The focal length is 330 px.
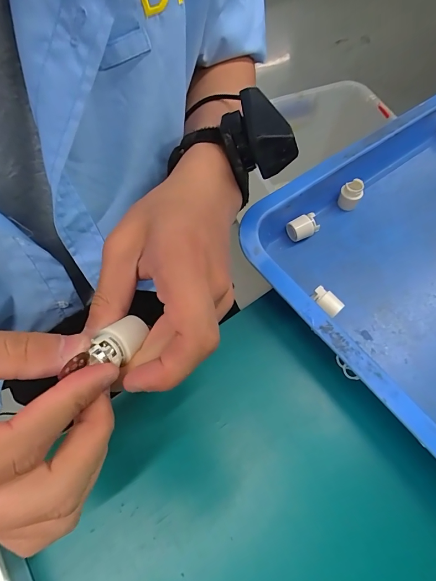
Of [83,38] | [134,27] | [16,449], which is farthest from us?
[134,27]

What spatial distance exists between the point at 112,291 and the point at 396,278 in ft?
0.856

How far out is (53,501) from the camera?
12.6 centimetres

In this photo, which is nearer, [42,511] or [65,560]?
[42,511]

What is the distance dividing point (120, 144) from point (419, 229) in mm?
304

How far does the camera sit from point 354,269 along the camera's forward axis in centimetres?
32.2

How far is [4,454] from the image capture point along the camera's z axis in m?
0.113

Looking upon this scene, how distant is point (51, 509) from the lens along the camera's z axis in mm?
125

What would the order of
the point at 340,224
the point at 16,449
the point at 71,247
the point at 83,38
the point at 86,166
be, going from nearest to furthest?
the point at 16,449, the point at 83,38, the point at 86,166, the point at 71,247, the point at 340,224

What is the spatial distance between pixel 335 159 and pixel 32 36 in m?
0.270

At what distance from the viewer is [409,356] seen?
274mm

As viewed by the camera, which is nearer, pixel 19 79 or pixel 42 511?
pixel 42 511

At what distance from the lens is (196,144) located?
0.759ft

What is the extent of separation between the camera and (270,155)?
214 mm

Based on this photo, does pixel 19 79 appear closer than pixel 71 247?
Yes

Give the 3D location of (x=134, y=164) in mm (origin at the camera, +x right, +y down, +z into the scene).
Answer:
(-62, -94, 247)

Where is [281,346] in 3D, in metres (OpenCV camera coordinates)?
(0.055, 0.048, 0.289)

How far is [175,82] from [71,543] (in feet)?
1.022

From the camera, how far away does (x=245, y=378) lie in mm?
292

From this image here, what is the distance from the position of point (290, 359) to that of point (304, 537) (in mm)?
127

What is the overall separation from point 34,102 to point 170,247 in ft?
0.382

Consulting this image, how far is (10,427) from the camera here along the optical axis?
0.387ft

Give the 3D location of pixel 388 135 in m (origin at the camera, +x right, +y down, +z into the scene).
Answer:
(0.183, -0.167, 0.358)
